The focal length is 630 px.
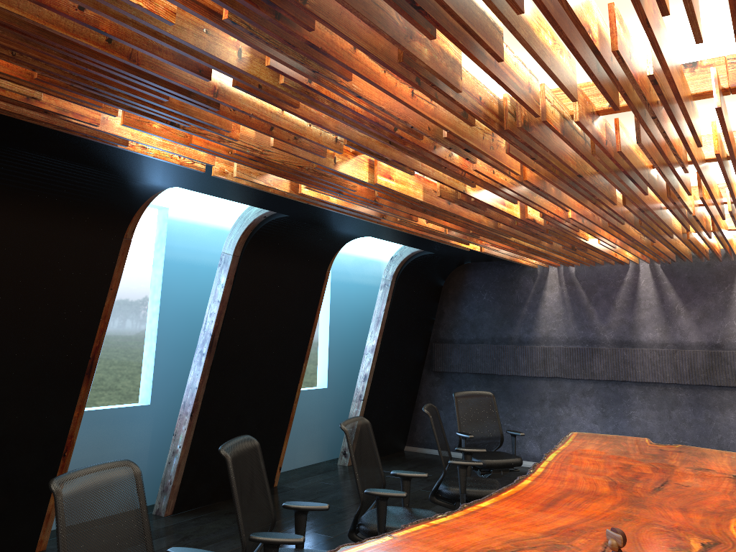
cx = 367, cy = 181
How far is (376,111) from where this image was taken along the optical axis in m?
3.13

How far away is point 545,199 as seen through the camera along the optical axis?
210 inches

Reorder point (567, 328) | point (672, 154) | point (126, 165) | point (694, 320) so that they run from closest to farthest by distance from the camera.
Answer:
point (672, 154) < point (126, 165) < point (694, 320) < point (567, 328)

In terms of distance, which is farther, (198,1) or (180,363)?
(180,363)

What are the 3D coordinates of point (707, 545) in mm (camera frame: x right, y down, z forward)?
(1762, 1891, 3270)

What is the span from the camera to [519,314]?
9.91 m

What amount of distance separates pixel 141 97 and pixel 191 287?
5.14 m

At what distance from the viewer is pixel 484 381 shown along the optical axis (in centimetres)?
998

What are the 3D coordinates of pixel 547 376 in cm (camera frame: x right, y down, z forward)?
(269, 293, 945)

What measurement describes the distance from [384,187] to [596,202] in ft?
5.84

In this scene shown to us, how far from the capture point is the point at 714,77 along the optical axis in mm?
2975

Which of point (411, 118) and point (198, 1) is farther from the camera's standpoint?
point (411, 118)

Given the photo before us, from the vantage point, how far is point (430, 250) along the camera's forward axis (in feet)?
29.3

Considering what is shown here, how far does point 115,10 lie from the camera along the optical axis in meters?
2.23

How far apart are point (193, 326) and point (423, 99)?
557 centimetres

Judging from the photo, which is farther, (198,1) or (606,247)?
(606,247)

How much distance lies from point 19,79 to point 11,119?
1.12m

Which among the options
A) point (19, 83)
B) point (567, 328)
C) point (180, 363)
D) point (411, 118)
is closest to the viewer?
point (19, 83)

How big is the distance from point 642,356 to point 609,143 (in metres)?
6.22

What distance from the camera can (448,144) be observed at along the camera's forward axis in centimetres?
364

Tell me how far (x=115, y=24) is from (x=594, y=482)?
4.49 meters

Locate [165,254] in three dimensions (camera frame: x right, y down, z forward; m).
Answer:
(-2.38, 0.86, 7.42)

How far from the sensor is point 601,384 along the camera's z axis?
905cm
